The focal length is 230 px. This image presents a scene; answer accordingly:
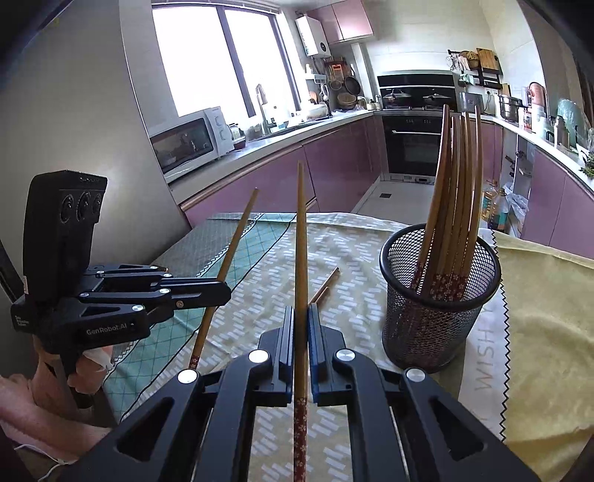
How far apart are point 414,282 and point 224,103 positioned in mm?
1776

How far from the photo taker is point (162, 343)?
0.826ft

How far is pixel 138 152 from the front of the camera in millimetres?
404

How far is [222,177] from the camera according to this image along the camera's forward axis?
0.732 m

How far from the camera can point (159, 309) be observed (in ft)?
0.393

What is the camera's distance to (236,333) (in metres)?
0.247

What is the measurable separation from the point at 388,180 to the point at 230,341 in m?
2.465

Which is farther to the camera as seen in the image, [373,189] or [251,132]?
[373,189]

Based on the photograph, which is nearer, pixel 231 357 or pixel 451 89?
pixel 231 357

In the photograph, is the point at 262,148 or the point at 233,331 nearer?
the point at 233,331

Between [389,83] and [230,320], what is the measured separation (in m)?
2.775

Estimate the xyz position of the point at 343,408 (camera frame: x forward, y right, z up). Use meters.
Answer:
(0.155, 0.037, -0.124)

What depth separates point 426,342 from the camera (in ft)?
0.436

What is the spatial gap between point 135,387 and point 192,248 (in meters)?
0.309

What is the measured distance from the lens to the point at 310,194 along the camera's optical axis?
1200mm

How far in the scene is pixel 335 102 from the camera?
217.4cm

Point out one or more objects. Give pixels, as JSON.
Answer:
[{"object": "mesh holder", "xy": [427, 333]}]

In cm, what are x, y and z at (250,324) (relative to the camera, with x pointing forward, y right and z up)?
(25.4, -5.7, -7.8)
